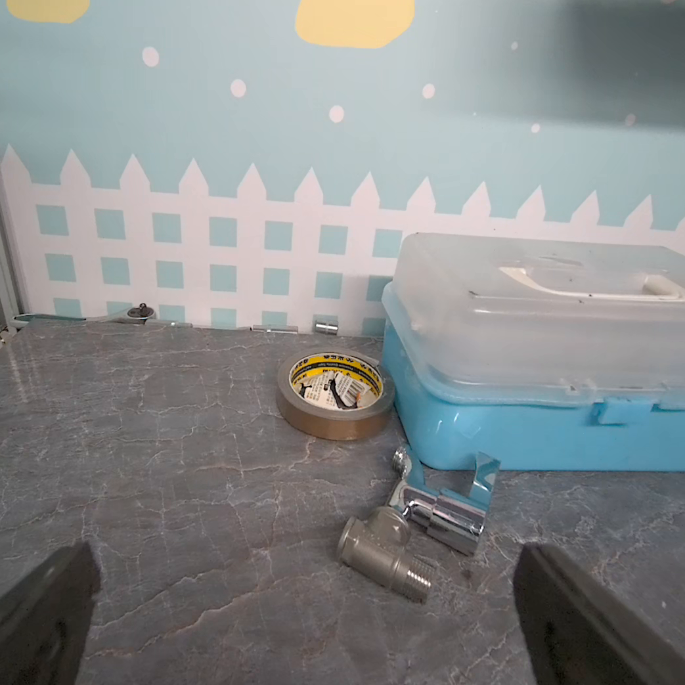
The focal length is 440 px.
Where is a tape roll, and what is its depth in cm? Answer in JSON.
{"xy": [337, 390], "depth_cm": 37.0}
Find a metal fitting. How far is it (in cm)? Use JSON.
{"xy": [372, 543], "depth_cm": 24.1}
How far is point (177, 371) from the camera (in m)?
0.403
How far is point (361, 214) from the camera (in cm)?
46.8
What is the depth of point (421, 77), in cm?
41.5
